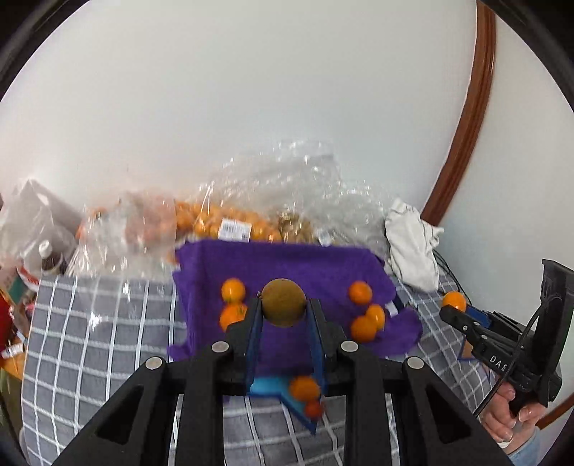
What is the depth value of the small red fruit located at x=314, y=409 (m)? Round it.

Roughly 0.20 m.

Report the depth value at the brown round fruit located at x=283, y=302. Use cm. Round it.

It's roughly 11 cm from the lens.

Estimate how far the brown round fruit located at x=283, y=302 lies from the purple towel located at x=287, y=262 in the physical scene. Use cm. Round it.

Somewhere around 27 cm.

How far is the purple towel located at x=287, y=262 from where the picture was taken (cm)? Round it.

Roughly 38 cm from the viewpoint.

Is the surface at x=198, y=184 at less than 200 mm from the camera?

no

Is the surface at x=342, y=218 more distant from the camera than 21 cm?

yes

